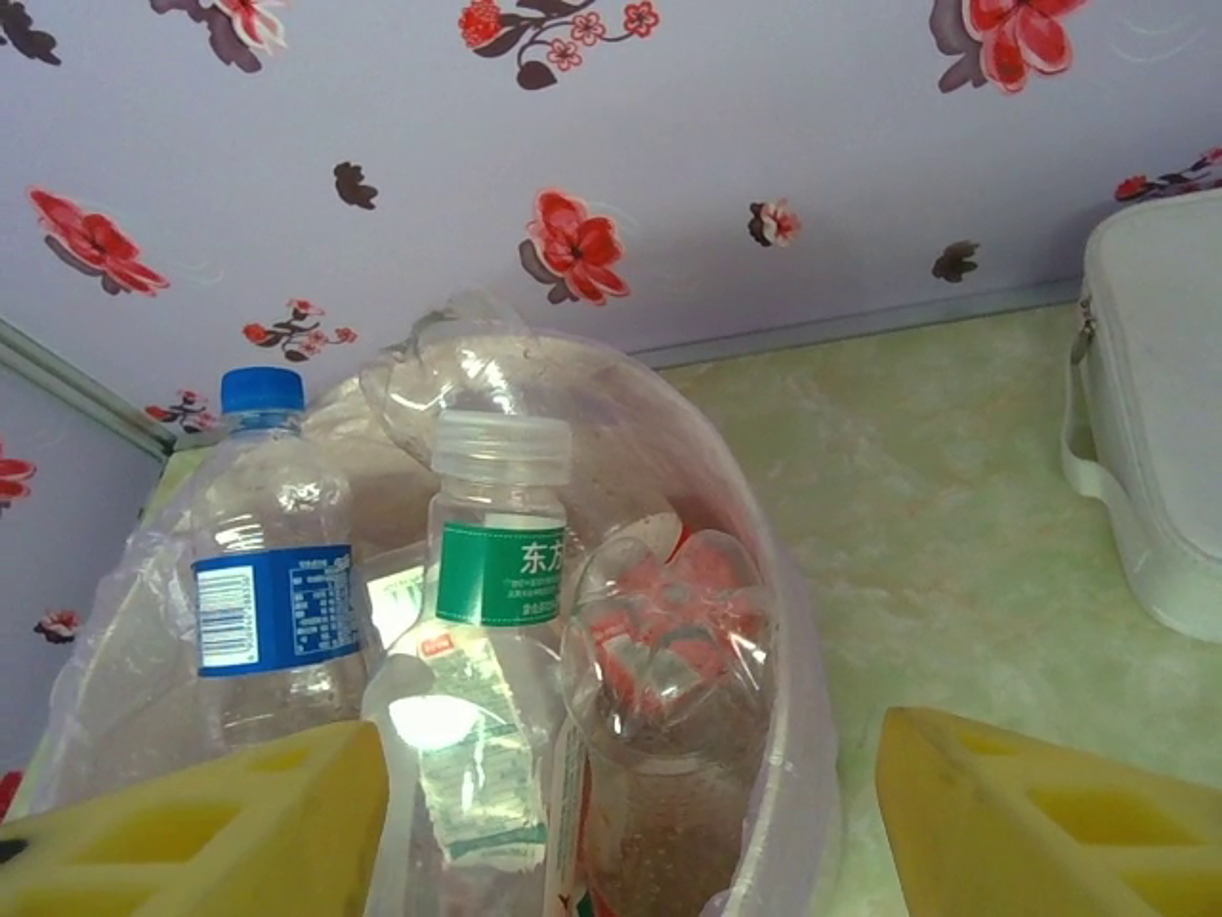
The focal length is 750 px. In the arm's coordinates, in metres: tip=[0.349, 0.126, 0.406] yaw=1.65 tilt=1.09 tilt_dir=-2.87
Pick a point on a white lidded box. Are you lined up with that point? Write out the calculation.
White lidded box: pixel (1156, 421)
Spot straight below the gripper: (791, 857)
Offset right in the image ≈ 0.187 m
Offset up in the image ≈ 0.212 m
Image right, in the arm's axes = (cos(yaw), sin(yaw)) = (cos(1.65), sin(1.65)) = (-0.079, 0.997)
Image up, in the arm's axes = (-sin(yaw), cos(yaw)) = (-0.997, -0.079)
Move = offset right × image right + offset up × image up = 0.187 × (-0.079, 0.997) + 0.212 × (-0.997, -0.079) = (-0.226, 0.170) m
New position = tip + move = (0.349, 0.126) + (-0.226, 0.170) = (0.123, 0.296) m
Length of the move = √((-0.226)² + 0.170²) = 0.283 m
Lined up (within 0.02 m)? 0.283 ≥ 0.02, so no
